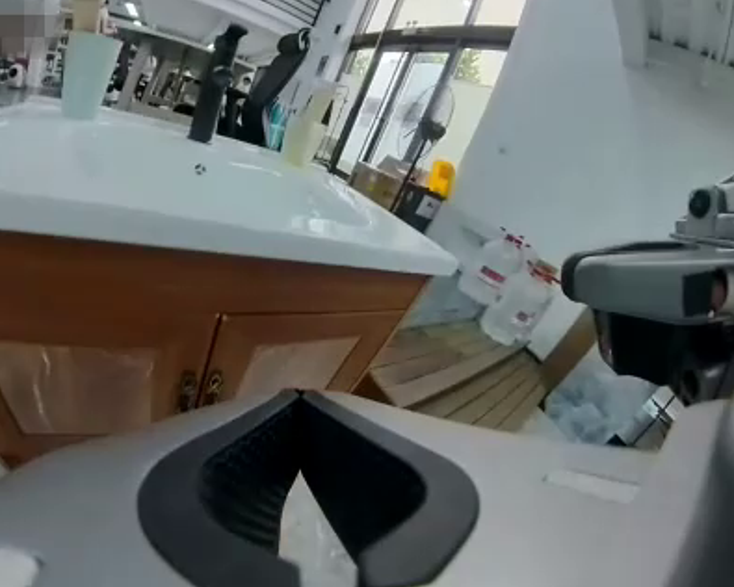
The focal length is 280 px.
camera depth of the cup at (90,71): 0.18 metres.
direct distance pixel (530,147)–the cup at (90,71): 2.97 metres.
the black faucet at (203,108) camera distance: 0.33 metres.
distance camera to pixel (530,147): 2.27 metres.
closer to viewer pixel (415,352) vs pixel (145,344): Pixel (145,344).
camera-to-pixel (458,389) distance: 1.34 metres.
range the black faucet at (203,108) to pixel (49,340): 0.40 metres.
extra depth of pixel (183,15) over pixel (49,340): 2.97 metres.
